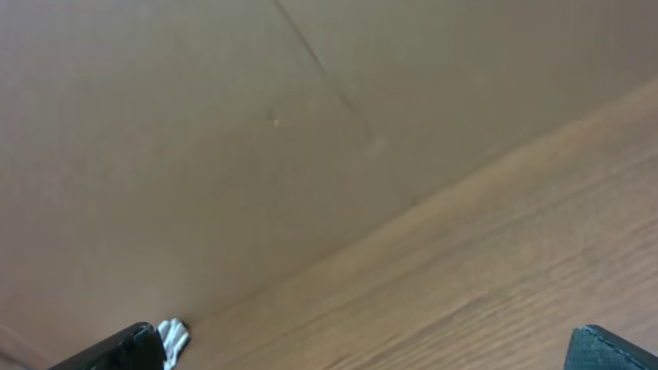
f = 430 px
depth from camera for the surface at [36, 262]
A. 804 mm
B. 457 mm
A
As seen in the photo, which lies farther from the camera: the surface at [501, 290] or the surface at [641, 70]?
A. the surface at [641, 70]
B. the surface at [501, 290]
A
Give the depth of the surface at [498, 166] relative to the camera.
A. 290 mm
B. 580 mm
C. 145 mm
B
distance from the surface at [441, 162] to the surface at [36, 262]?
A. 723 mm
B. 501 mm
A
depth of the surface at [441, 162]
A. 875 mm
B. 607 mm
B
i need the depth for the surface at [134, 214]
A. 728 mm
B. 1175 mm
A
